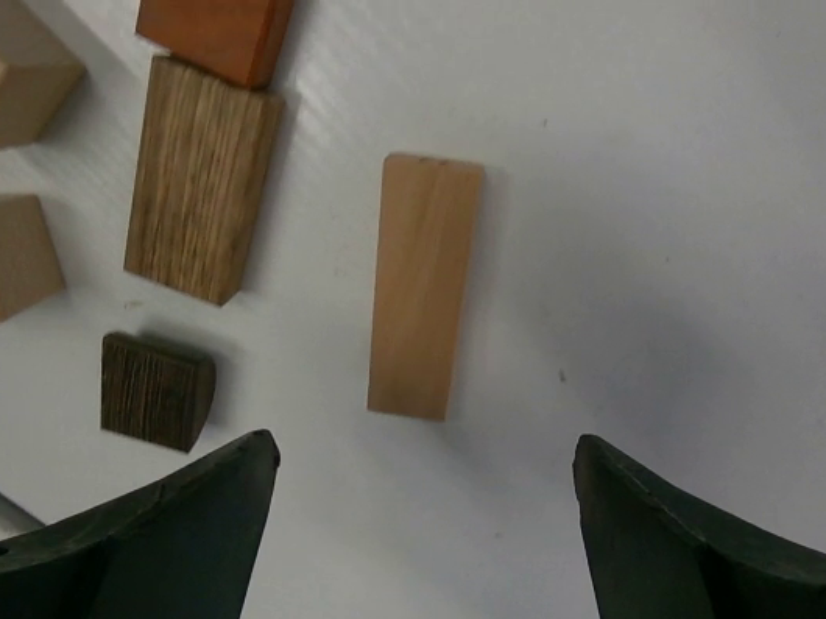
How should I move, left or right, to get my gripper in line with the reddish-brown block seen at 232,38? Left, I think.
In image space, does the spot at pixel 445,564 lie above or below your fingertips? The spot at pixel 445,564 appears below the fingertips in the image.
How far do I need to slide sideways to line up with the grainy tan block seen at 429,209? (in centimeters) 0.1 centimetres right to line up with the grainy tan block seen at 429,209.
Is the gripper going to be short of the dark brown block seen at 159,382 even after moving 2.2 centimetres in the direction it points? yes
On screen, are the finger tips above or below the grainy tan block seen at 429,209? In the image, the finger tips are below the grainy tan block seen at 429,209.
